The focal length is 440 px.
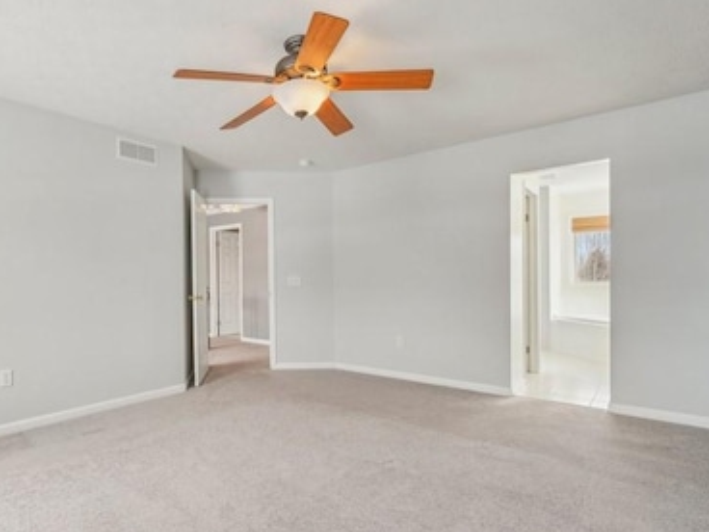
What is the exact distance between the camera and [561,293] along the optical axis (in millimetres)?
7660

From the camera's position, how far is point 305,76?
7.26 feet

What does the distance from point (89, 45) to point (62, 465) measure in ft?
8.00

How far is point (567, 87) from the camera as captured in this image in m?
3.45

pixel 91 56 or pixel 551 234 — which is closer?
pixel 91 56

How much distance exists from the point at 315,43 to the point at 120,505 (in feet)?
7.67

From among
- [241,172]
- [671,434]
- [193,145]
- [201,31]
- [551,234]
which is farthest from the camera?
[551,234]

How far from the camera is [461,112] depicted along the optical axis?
12.5 feet

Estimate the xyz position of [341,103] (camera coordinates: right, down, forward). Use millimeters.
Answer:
(-142, -1212, 3416)

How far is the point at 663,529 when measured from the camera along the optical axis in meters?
2.12

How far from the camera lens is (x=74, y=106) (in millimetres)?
3098

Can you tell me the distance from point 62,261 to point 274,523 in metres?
2.61

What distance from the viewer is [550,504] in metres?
2.28

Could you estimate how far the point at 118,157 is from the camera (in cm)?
361

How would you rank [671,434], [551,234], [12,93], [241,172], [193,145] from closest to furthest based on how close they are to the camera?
1. [12,93]
2. [671,434]
3. [193,145]
4. [241,172]
5. [551,234]

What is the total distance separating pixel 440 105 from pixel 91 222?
2.94 m

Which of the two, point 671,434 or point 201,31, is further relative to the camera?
point 671,434

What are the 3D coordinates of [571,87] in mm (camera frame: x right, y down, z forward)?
(1447, -1228, 3458)

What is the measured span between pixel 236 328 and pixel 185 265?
12.9 feet

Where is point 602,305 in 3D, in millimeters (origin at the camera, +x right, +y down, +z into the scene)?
(3535, 623, 7255)

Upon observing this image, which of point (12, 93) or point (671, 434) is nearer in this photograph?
point (12, 93)

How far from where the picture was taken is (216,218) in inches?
300

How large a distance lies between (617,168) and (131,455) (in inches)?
167
